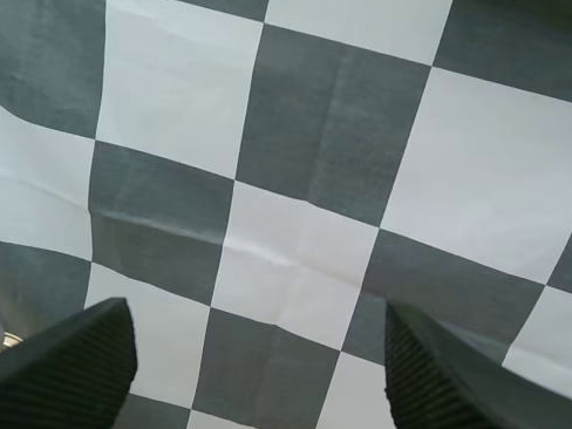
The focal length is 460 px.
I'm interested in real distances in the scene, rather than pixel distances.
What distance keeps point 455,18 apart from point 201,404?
522 millimetres

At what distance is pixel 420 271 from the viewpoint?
1.449ft

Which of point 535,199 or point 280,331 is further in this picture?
point 280,331

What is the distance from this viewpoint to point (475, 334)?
44.8 cm

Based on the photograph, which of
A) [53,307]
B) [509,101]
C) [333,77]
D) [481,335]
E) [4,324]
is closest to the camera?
[509,101]

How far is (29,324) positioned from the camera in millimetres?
597

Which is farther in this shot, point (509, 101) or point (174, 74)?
point (174, 74)

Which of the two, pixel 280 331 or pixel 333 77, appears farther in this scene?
pixel 280 331

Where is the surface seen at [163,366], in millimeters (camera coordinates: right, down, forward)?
(-151, 187, 577)

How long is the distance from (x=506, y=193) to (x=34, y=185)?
50.2 cm

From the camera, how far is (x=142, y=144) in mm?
483

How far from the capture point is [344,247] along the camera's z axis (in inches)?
18.27

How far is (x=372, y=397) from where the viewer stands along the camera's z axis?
513 millimetres

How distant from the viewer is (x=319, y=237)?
0.47 metres

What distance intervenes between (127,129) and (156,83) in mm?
61

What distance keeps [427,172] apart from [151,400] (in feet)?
1.46

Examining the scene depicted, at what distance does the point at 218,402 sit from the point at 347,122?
0.39 meters

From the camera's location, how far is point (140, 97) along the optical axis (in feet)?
1.52

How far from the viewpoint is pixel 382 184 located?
427 mm

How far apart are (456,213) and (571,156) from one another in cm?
10.7

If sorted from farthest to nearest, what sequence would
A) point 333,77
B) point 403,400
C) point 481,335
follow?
point 481,335 > point 333,77 > point 403,400

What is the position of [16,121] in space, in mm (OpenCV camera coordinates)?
(-293, -102, 505)

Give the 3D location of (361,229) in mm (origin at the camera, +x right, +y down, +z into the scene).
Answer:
(75, 14, 449)
